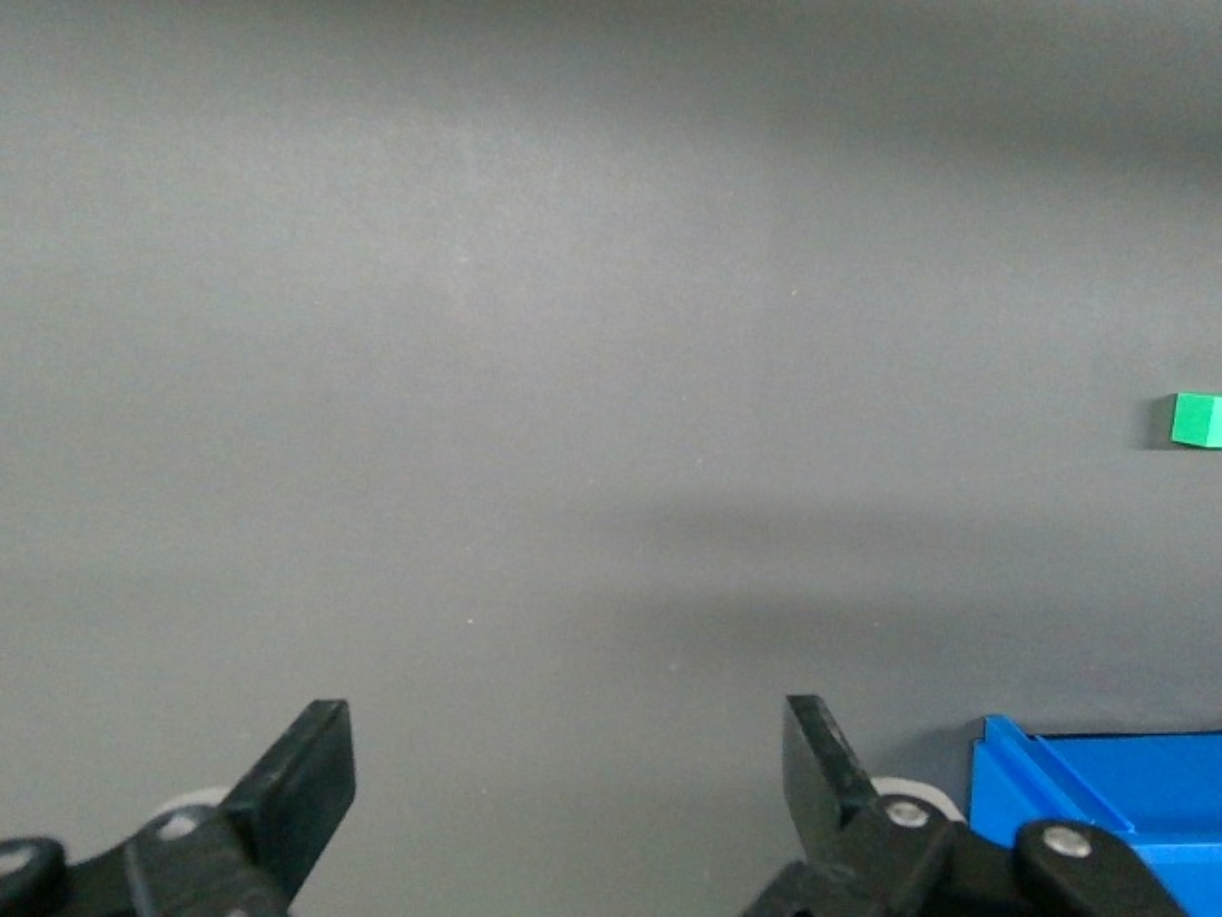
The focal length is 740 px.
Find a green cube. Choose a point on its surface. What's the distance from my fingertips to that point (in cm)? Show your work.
Where the fingertips would meet: pixel (570, 746), depth ≈ 16.4 cm
Green cube: pixel (1190, 409), depth ≈ 52.6 cm
Forward = object depth - fingertip depth = 52.6 - 16.4 = 36.2 cm
Right of the fingertips ≈ 42.1 cm
Down from the fingertips ≈ -10.3 cm
Straight-line distance = √(forward² + right² + down²) = √(36.2² + 42.1² + (-10.3)²) = 56.5 cm
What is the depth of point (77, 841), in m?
0.59
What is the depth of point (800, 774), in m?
0.14
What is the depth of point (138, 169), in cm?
50.7
